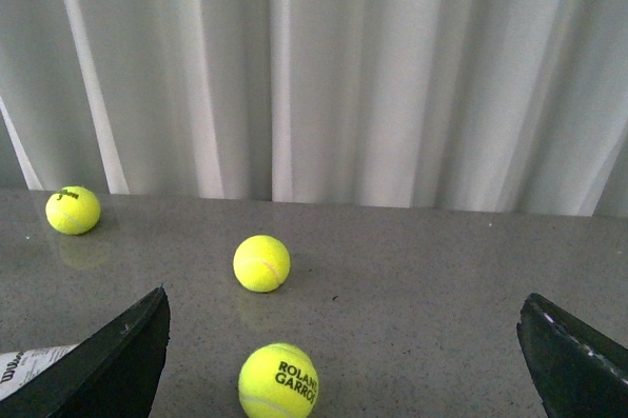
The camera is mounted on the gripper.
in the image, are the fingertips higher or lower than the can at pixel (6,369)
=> higher
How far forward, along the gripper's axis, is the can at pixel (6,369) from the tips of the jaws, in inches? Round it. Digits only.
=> 6
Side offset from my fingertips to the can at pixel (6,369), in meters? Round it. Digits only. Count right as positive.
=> -0.24
